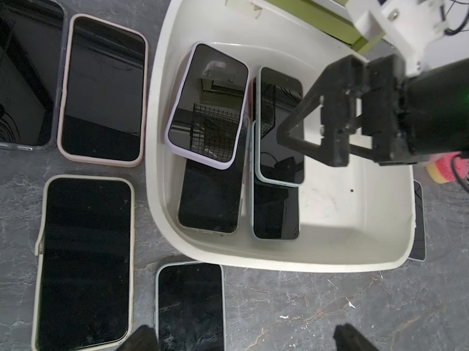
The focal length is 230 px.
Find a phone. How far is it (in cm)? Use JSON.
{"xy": [103, 100], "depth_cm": 24.3}
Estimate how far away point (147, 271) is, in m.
0.24
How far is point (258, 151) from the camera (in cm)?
28.3
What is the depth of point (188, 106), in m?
0.25
